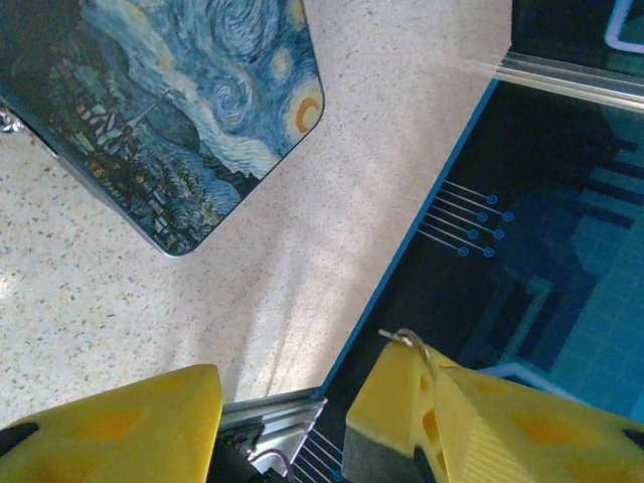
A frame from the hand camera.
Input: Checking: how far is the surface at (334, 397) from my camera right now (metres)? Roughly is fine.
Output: 0.74 m
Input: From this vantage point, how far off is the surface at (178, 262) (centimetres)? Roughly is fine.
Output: 30 cm
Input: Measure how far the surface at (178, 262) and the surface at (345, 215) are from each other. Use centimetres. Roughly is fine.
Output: 24 cm
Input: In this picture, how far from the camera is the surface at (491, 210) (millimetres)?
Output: 720 mm
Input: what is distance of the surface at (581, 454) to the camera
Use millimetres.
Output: 56 mm
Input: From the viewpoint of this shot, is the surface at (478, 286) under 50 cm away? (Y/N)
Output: N
